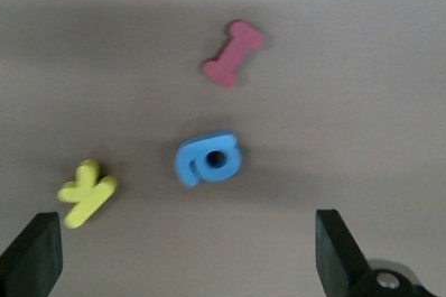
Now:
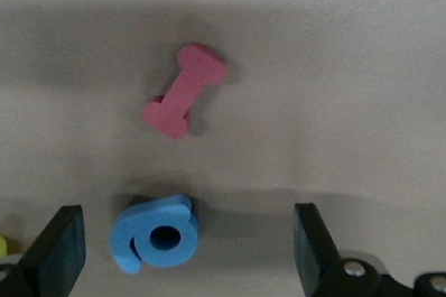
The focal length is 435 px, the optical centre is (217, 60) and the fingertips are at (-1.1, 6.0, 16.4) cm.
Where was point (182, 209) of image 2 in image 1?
[230, 139]
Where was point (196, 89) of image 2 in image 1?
[242, 52]
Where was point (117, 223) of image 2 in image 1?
[180, 149]
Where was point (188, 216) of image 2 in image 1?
[234, 144]
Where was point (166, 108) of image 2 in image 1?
[219, 66]
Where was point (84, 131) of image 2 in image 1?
[157, 83]
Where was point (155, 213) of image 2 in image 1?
[209, 142]
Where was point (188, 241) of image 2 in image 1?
[233, 162]
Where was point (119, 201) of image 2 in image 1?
[181, 134]
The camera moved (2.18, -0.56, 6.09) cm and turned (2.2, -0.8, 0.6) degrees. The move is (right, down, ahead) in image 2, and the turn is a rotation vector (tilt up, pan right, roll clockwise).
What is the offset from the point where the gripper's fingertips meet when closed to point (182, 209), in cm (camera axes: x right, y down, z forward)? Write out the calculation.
Same point in image 1: (230, 139)
Lens distortion: small
Corrected for the turn = (230, 139) rotated by (-2.2, 0.8, -0.6) degrees = (237, 156)
Shift in x = 237 - 182 = 55 px
Pixels from centre = 237 - 217 = 20 px
Depth = (focal length × move right - pixels from centre × move ahead) / shift = (435 × 2.18 - 20 × 6.09) / 55 = (948.3 - 121.8) / 55 = 826.5 / 55 = 15.0 cm
Right of the camera = (x - centre x) × depth / focal length = (182 - 217) × 15.0 / 435 = -1.2 cm
Down from the camera = (y - centre y) × depth / focal length = (209 - 60) × 15.0 / 435 = 5.1 cm
Offset = (right, down, depth) - fingertips = (-1.2, 5.1, 15.0) - (-1.1, 6.0, 16.4) = (-0.1, -0.9, -1.4) cm
Between the fingers? yes
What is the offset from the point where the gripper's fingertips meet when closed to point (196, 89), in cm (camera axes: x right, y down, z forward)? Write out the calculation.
Same point in image 1: (242, 52)
Lens distortion: small
Corrected for the turn = (242, 52) rotated by (-2.2, 0.8, -0.6) degrees = (248, 68)
Shift in x = 248 - 196 = 52 px
Pixels from centre = 248 - 217 = 31 px
Depth = (focal length × move right - pixels from centre × move ahead) / shift = (435 × 2.18 - 31 × 6.09) / 52 = (948.3 - 188.79) / 52 = 759.51 / 52 = 14.6 cm
Right of the camera = (x - centre x) × depth / focal length = (196 - 217) × 14.6 / 435 = -0.7 cm
Down from the camera = (y - centre y) × depth / focal length = (89 - 60) × 14.6 / 435 = 1.0 cm
Offset = (right, down, depth) - fingertips = (-0.7, 1.0, 14.6) - (-1.1, 6.0, 16.4) = (0.4, -5.0, -1.8) cm
Between the fingers? no
